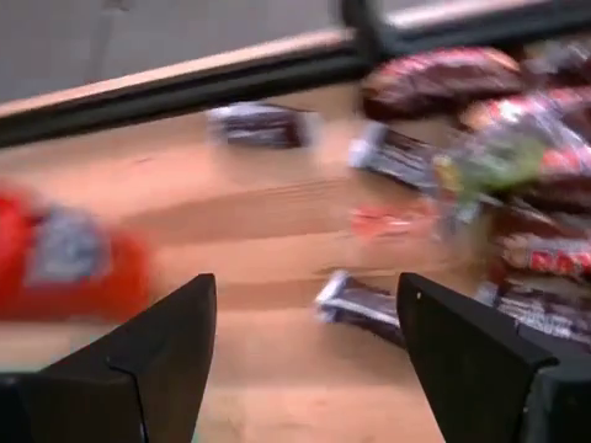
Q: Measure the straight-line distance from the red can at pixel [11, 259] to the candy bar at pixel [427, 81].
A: Around 0.224 m.
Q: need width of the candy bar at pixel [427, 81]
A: Around 0.037 m.
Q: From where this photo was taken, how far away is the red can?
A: Around 0.161 m.
